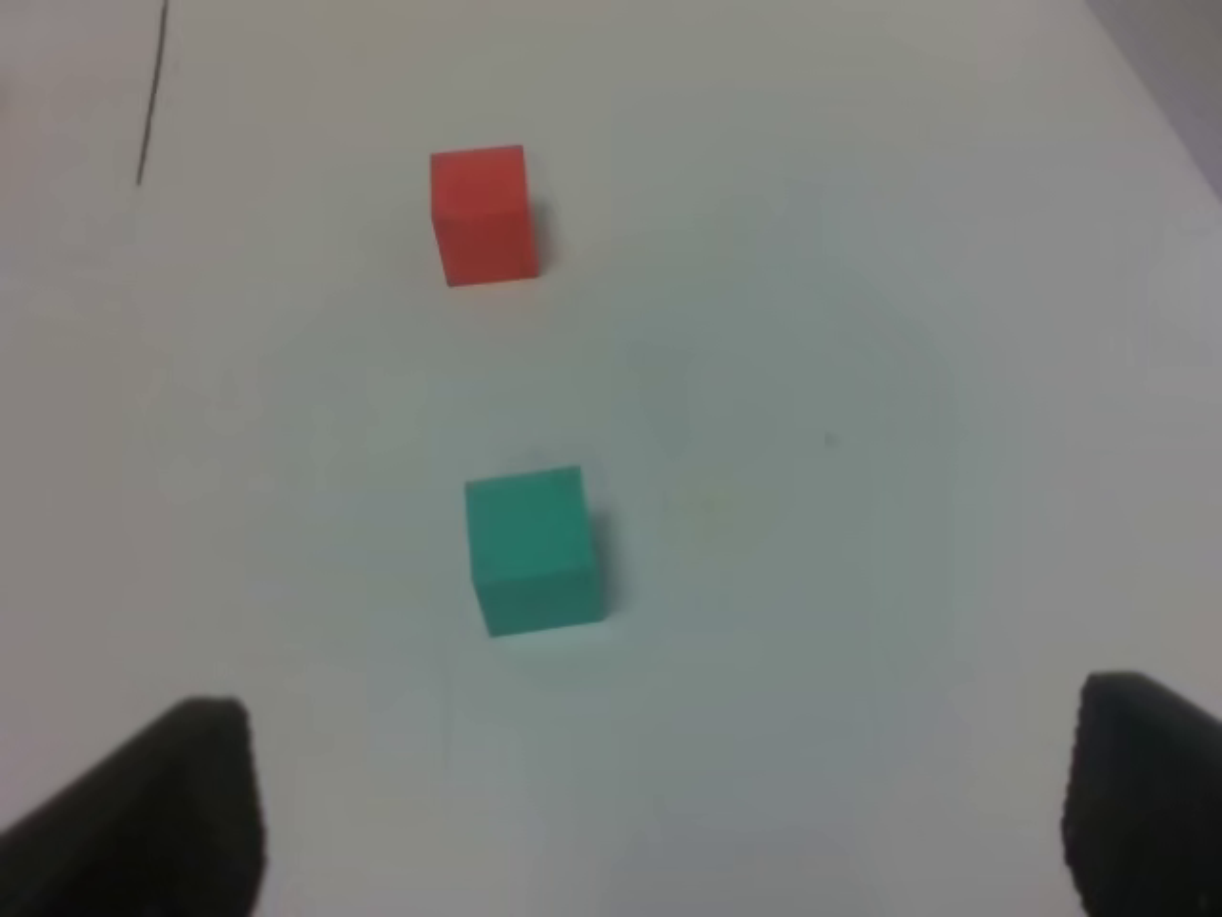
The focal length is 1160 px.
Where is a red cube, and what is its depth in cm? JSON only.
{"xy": [482, 213], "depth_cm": 47.8}
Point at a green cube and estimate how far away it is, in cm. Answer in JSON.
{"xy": [533, 547], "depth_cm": 38.1}
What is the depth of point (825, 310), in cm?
50.3
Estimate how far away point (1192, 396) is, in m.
0.470
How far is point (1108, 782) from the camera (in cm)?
11.1
